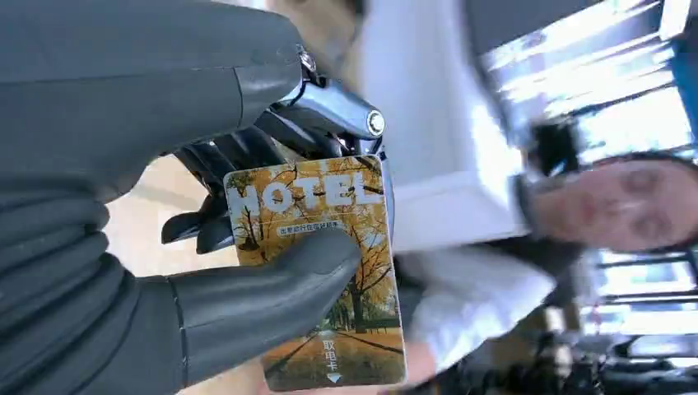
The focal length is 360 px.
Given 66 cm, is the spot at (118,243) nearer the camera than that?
Yes
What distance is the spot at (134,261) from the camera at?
0.311 m
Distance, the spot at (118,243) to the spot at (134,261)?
0.021 m
